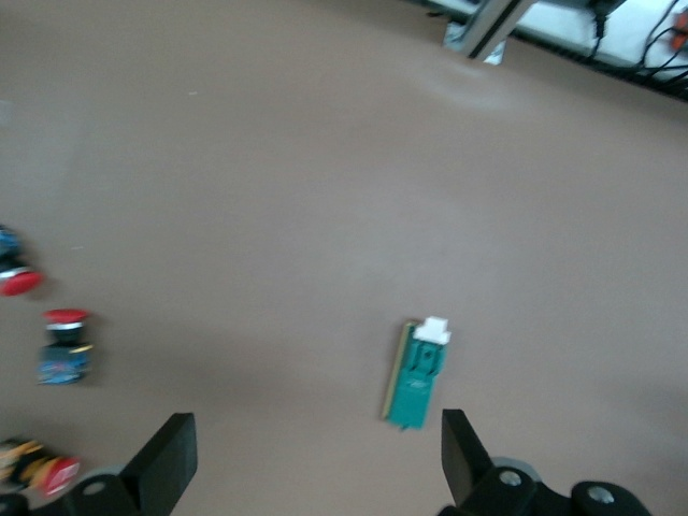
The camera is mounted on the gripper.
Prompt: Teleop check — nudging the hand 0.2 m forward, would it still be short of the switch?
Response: Yes

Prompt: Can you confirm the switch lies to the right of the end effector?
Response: Yes

